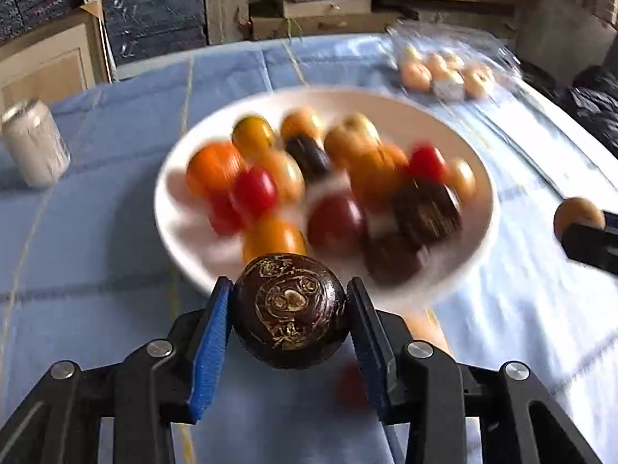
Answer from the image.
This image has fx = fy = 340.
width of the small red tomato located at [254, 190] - 0.030 metres.
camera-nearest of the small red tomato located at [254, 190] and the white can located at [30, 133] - The small red tomato.
